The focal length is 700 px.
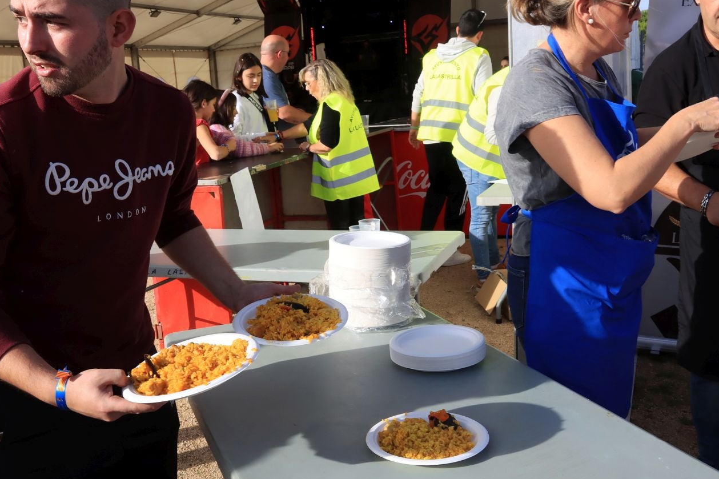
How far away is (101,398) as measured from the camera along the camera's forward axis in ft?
3.68

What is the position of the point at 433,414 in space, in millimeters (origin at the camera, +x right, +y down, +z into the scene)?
(147, 350, 1391)

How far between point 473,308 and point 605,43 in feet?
11.9

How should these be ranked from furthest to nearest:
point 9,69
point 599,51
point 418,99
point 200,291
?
point 9,69, point 418,99, point 200,291, point 599,51

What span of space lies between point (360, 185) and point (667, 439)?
317 cm

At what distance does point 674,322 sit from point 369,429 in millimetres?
3025

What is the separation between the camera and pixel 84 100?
136cm

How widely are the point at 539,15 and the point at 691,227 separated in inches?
42.5

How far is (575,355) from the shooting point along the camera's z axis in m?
1.78

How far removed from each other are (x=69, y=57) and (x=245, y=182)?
9.96 feet

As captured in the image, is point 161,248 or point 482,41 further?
point 482,41

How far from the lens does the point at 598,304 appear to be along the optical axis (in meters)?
1.74

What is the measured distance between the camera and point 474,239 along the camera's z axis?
18.2ft

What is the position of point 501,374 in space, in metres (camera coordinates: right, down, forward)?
(0.34, 0.32, 1.67)

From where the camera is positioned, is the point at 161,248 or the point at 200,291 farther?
the point at 200,291

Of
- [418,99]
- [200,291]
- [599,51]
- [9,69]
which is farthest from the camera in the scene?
[9,69]

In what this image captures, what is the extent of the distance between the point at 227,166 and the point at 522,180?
3825mm

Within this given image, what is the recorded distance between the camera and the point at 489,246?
567 cm

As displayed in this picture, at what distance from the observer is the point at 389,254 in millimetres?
1914

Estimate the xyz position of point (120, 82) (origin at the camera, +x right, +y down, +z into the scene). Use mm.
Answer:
(-495, -325, 1461)

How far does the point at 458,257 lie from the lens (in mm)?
6467

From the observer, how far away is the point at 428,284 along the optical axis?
5.84 m
